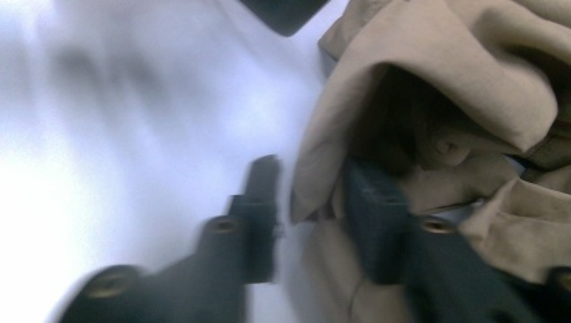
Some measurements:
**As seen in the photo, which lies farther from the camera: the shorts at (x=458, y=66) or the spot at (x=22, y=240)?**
the spot at (x=22, y=240)

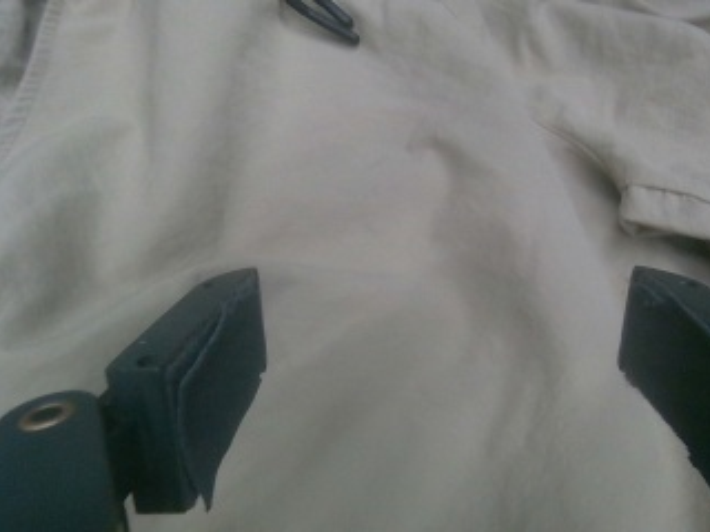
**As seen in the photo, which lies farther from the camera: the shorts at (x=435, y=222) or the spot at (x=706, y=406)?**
the shorts at (x=435, y=222)

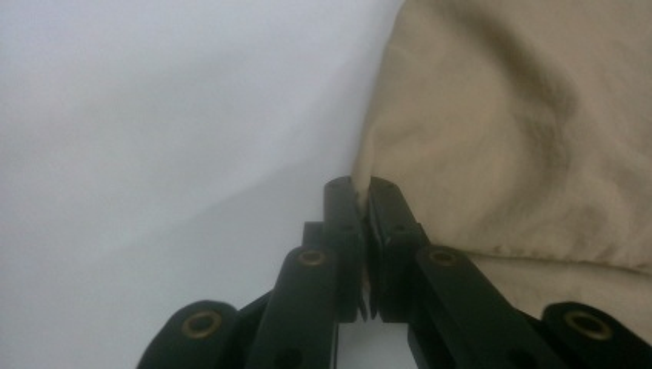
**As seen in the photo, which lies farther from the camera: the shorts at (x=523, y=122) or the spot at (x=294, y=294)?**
the shorts at (x=523, y=122)

